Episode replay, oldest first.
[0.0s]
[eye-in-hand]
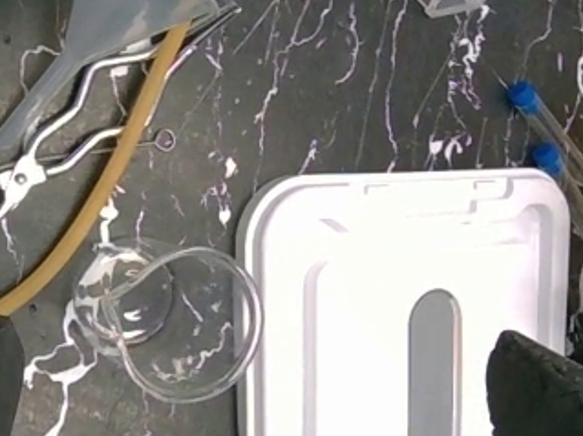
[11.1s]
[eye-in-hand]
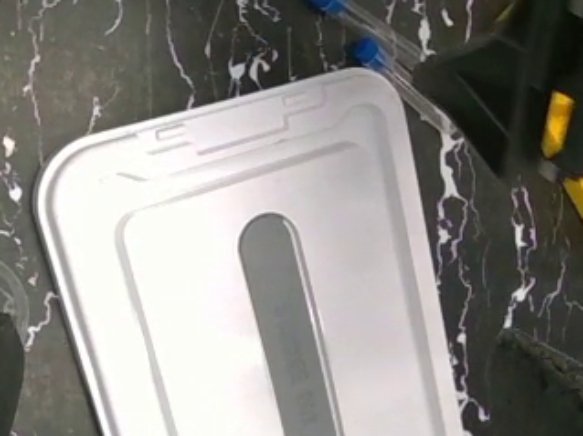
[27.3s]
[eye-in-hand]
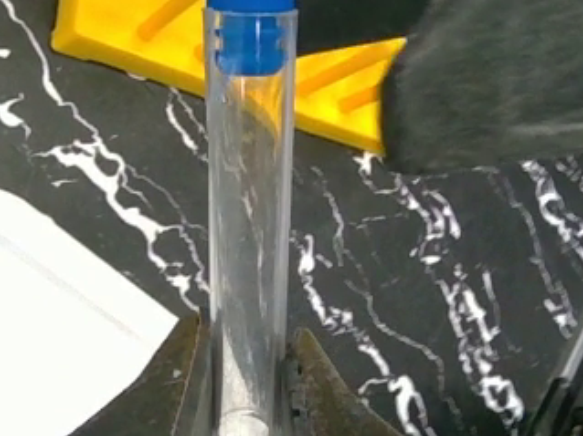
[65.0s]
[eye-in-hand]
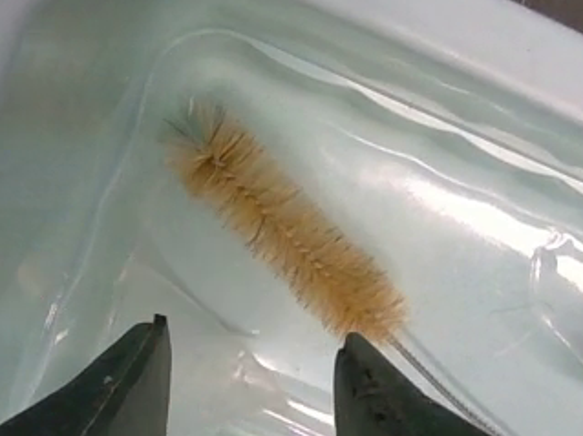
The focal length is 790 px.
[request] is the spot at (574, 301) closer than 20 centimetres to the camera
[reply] no
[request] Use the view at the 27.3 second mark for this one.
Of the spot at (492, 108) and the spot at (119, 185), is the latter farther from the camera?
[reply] yes
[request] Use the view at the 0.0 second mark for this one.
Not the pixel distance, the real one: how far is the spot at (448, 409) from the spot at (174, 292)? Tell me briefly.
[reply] roughly 17.2 centimetres
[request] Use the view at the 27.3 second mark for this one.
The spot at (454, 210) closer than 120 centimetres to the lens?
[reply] yes
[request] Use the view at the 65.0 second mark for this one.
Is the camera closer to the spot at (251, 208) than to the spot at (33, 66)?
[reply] no
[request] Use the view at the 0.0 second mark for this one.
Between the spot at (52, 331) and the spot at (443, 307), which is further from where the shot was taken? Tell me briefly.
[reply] It's the spot at (443, 307).
